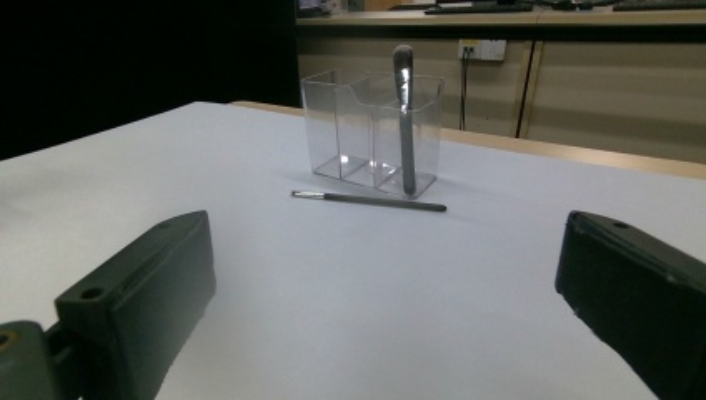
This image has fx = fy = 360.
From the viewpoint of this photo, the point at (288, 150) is 46.1 cm away.
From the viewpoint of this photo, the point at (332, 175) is 38.2 cm away.
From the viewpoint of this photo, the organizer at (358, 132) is 33.4 cm away.
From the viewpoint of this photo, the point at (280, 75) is 145.0 cm away.
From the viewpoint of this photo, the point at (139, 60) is 114.9 cm away.
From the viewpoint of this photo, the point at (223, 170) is 41.9 cm away.
